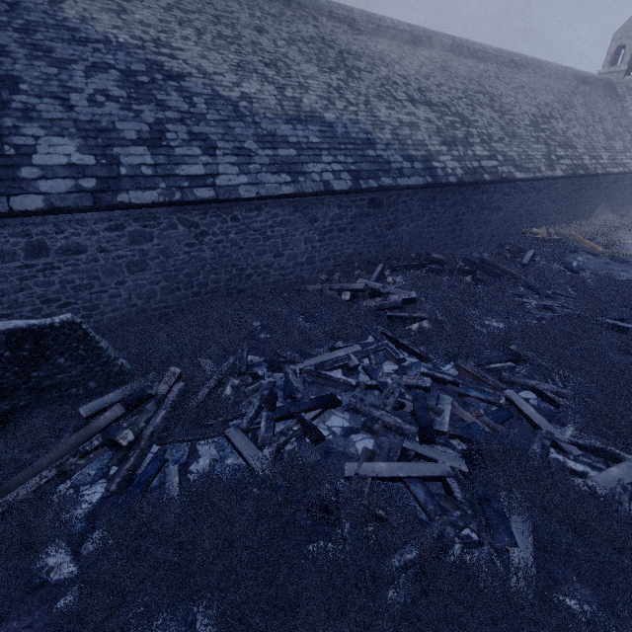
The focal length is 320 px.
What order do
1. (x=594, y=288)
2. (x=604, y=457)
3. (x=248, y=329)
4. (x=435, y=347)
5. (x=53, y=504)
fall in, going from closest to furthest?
(x=53, y=504) → (x=604, y=457) → (x=435, y=347) → (x=248, y=329) → (x=594, y=288)

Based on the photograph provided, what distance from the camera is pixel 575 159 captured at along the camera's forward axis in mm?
16047

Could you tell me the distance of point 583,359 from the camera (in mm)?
6043

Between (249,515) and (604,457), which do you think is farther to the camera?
(604,457)

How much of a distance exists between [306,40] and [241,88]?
441 cm

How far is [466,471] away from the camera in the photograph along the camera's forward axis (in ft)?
12.8

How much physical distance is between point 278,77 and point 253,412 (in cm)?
982

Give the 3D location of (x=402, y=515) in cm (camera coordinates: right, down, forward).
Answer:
(95, 219, 347)

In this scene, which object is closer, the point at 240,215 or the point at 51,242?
the point at 51,242

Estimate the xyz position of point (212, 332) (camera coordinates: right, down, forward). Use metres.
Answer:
(-2.15, 0.34, 6.57)

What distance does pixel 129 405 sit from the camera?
4676 mm

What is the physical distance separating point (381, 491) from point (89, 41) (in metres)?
11.0

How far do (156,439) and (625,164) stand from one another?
1075 inches

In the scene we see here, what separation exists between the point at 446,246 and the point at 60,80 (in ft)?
40.3

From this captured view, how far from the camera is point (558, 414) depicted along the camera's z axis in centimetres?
511

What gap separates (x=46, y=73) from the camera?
6.65m

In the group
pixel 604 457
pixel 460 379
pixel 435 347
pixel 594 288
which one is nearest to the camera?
pixel 604 457

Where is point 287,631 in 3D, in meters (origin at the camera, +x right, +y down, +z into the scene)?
(-0.23, 2.61, 2.61)

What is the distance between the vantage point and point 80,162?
621 cm

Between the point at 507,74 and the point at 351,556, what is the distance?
78.0 feet

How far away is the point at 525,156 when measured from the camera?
14039mm

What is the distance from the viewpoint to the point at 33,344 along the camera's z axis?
440 centimetres

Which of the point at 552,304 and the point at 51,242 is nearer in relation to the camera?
the point at 51,242
